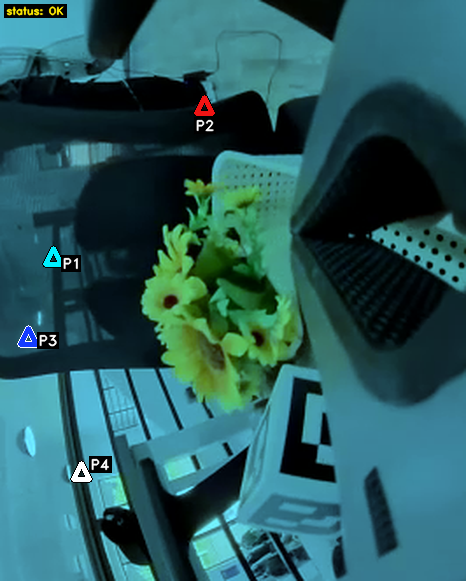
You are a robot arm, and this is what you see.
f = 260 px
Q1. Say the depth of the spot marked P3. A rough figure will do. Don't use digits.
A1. three hundred seventy-two millimetres

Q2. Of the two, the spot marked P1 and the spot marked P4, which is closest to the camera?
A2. the spot marked P1

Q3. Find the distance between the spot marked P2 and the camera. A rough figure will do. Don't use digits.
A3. two hundred sixty-four millimetres

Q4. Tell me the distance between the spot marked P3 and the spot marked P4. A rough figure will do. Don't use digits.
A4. one thousand fifty-three millimetres

